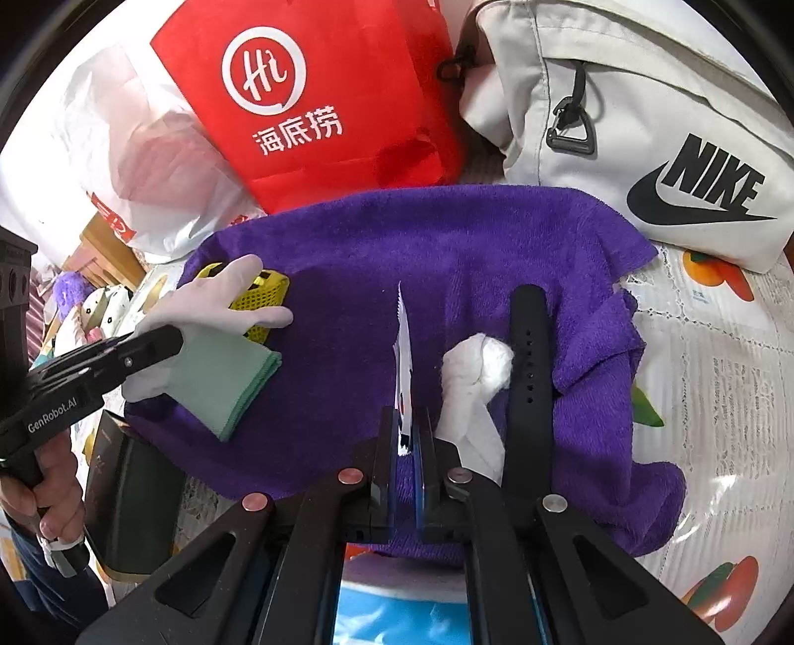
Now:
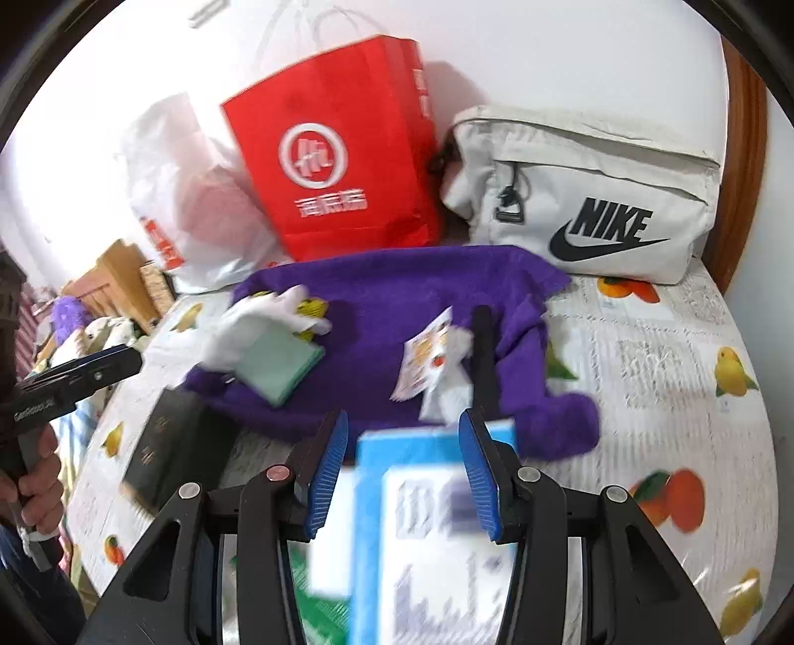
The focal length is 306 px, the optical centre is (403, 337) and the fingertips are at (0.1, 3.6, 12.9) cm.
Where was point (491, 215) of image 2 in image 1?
[541, 140]
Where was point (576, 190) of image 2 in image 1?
[675, 119]
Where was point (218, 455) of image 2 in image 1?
[169, 495]
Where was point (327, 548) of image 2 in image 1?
out of view
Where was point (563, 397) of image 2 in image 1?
[652, 478]
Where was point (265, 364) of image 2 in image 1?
[201, 383]
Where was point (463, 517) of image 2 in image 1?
out of view
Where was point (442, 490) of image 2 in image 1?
out of view
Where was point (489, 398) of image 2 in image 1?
[534, 470]
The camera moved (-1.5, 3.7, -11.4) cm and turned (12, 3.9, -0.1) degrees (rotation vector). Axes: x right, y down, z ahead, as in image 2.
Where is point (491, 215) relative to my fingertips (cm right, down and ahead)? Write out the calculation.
In image 1: (541, 140)
Lens distortion: too large to triangulate
Depth ≈ 30.0 cm
Right of the camera ≈ 9.4 cm
Down from the camera ≈ -13.1 cm
Offset = (right, down, depth) - fingertips = (9.4, -13.1, 30.0) - (0.1, 3.6, 12.9) = (9.3, -16.7, 17.1) cm
Would the fingertips close on that exact spot? no
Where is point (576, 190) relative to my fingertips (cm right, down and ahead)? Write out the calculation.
In image 1: (675, 119)
Lens distortion: too large to triangulate
Depth ≈ 23.7 cm
Right of the camera ≈ 16.7 cm
Down from the camera ≈ -14.2 cm
Offset = (right, down, depth) - fingertips = (16.7, -14.2, 23.7) - (0.1, 3.6, 12.9) = (16.6, -17.8, 10.8) cm
Would the fingertips close on that exact spot? no
